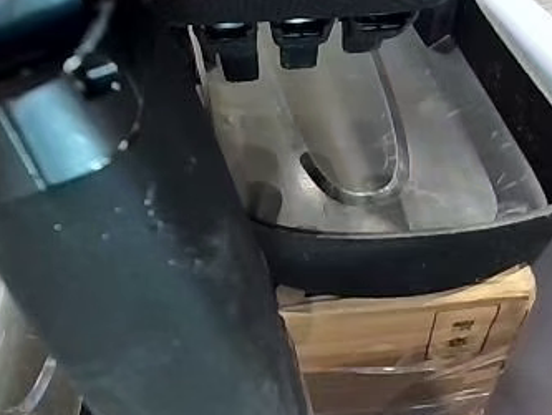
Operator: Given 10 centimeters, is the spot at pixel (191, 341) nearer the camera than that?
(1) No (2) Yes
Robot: (2) Yes
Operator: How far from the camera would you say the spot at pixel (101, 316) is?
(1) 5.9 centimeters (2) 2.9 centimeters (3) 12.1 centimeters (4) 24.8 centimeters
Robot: (1) 5.9 centimeters
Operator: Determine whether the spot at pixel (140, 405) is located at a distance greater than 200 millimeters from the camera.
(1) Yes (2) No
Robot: (2) No
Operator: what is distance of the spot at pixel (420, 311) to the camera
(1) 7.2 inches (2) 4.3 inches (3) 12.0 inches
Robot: (1) 7.2 inches
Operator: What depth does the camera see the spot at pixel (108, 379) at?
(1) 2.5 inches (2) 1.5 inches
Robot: (1) 2.5 inches
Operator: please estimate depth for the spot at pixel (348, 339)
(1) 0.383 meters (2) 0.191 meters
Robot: (2) 0.191 meters
